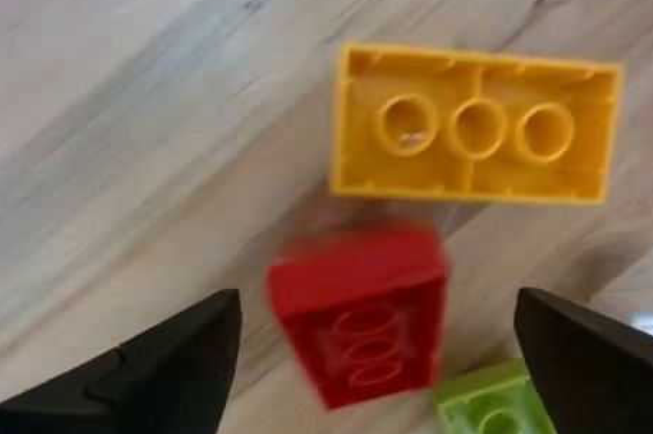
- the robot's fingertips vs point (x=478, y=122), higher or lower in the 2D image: Lower.
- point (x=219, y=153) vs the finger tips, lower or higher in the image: Higher.
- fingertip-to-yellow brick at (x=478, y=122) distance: 48 millimetres.
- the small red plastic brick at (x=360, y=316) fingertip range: 16 millimetres.
